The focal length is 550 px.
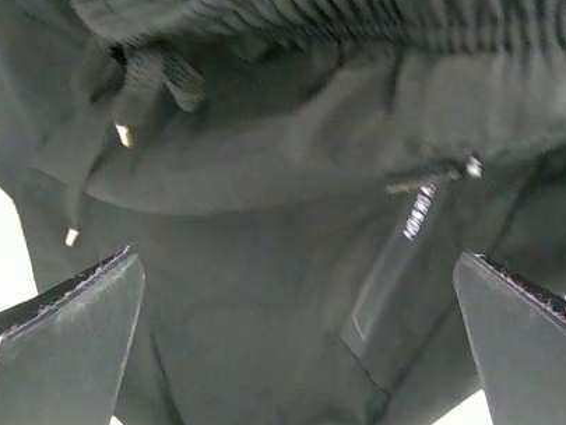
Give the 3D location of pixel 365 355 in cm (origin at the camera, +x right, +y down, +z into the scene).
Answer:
(3.6, 6.2, 23.6)

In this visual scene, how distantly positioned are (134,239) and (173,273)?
0.03m

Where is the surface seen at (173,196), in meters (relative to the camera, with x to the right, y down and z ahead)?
(-0.042, -0.006, 0.215)

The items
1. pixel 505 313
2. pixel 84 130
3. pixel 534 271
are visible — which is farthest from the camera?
pixel 84 130

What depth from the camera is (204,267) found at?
0.29 metres

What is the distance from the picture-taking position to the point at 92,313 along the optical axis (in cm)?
11.5

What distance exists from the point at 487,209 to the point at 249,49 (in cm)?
9.7

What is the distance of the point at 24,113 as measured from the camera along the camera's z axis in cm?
30.5

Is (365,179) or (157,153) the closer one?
(365,179)

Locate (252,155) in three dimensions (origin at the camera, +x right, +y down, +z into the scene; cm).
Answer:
(-0.9, -1.8, 16.9)

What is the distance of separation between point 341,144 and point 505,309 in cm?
5.5

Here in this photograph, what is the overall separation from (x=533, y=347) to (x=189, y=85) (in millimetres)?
137

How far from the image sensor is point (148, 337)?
13.42 inches

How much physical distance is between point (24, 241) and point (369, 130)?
0.33 m

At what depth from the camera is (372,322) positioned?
0.23 meters

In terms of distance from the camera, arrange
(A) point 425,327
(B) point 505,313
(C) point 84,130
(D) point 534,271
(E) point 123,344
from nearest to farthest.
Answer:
(B) point 505,313, (E) point 123,344, (D) point 534,271, (A) point 425,327, (C) point 84,130

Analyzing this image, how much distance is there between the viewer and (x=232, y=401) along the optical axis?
0.31 metres

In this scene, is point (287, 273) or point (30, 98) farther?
point (30, 98)

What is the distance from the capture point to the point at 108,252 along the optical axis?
0.33 meters

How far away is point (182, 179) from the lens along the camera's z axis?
0.678ft

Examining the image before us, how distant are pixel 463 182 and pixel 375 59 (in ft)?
0.21

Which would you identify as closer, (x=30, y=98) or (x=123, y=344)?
(x=123, y=344)

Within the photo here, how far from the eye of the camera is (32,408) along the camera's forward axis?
0.299 ft
